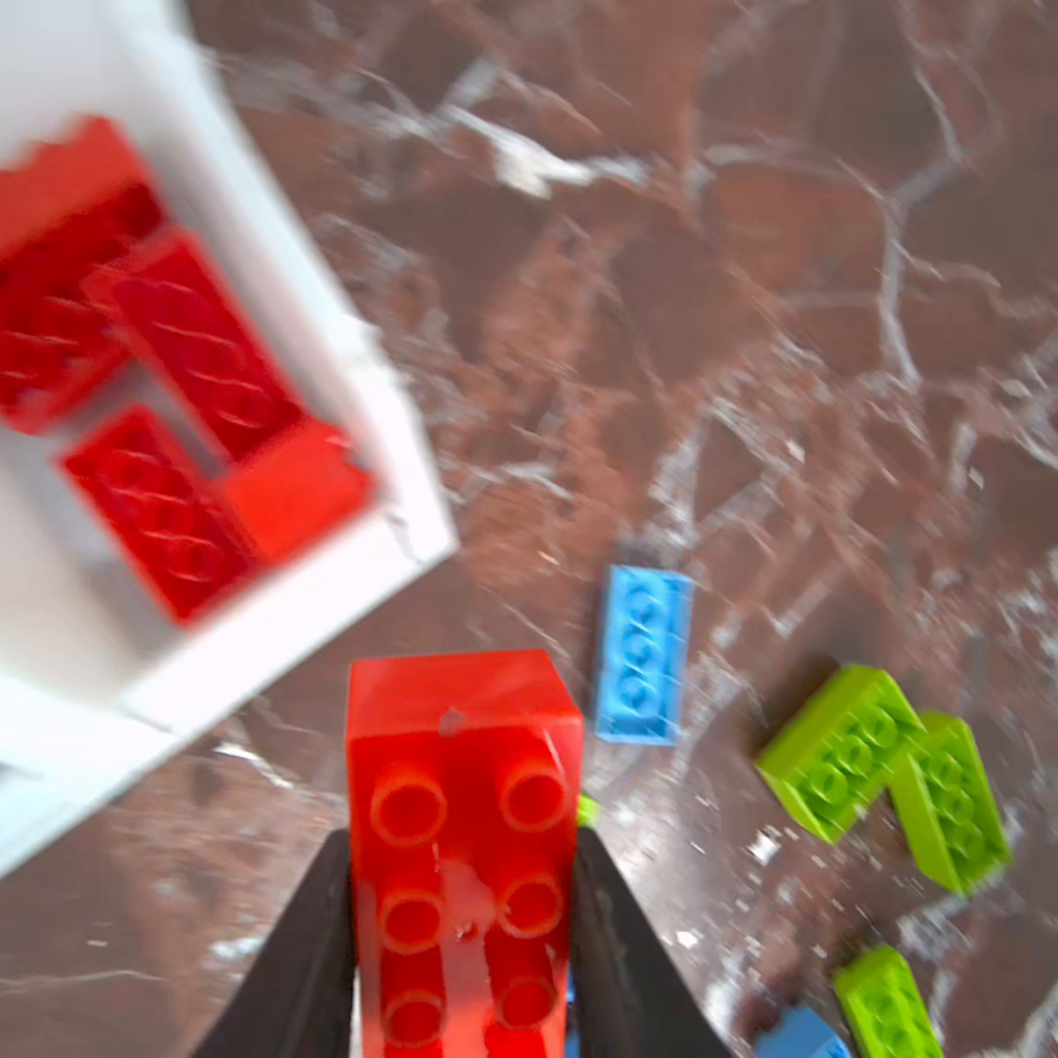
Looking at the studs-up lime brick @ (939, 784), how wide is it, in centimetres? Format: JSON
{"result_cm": 4.0}
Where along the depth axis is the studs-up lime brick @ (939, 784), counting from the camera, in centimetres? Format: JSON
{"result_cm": 25.7}
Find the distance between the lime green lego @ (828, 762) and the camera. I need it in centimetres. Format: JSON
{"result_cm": 24.9}
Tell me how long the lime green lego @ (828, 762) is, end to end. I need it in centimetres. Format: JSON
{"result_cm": 7.0}
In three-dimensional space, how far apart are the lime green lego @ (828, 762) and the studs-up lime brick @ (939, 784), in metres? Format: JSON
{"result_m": 0.055}
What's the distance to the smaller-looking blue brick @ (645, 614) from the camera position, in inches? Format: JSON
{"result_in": 9.5}
